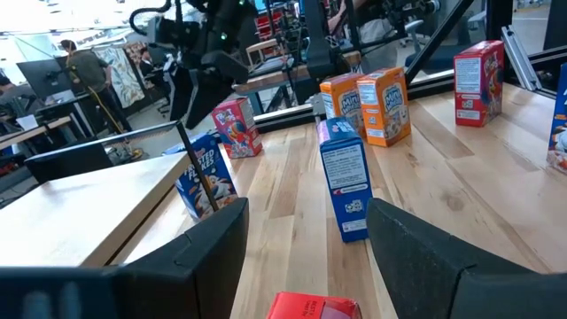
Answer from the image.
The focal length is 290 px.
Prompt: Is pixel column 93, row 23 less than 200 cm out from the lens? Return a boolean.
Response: False

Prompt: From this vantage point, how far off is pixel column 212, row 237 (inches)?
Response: Close to 2.9 in.

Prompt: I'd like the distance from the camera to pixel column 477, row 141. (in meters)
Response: Somewhere near 0.443 m.

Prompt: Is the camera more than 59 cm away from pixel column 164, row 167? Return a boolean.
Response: False

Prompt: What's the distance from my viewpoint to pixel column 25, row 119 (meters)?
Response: About 2.869 m.

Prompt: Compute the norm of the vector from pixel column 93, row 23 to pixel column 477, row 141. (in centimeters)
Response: 475.0 cm or so.

